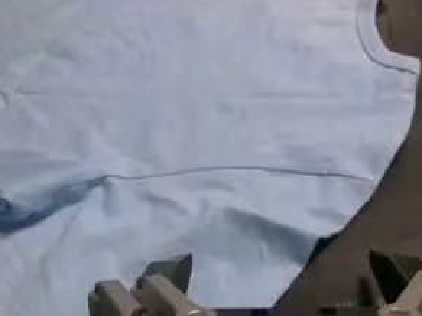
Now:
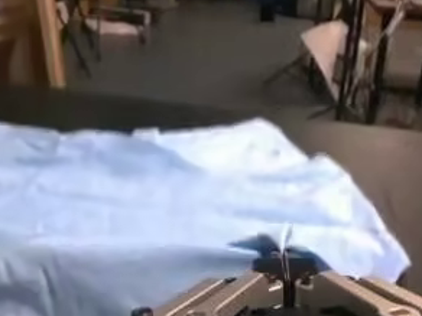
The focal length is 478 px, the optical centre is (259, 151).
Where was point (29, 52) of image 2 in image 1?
out of view
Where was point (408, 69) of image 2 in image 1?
out of view
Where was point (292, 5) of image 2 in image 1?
out of view
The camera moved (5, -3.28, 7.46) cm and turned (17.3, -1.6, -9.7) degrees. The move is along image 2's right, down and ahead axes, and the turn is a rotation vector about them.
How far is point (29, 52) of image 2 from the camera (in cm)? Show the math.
In image 1: out of view, so can't triangulate
Estimated depth ≈ 118.1 cm
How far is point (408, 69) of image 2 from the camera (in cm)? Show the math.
In image 1: out of view, so can't triangulate
Estimated depth ≈ 371.6 cm
